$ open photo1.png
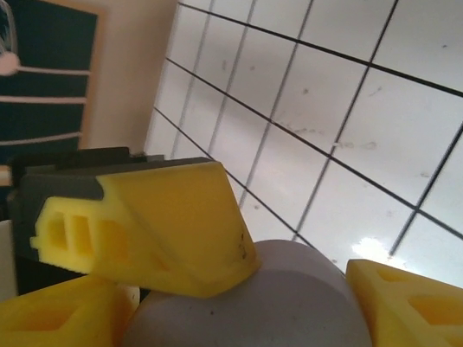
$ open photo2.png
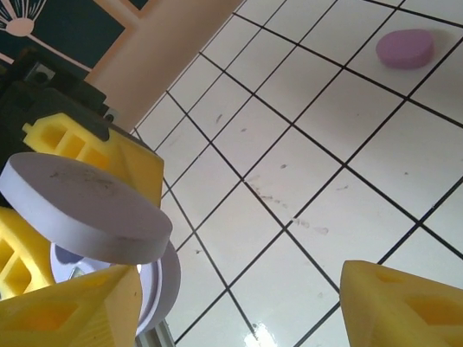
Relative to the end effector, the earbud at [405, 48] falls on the right.
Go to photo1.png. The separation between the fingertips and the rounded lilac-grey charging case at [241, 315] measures 22 millimeters.
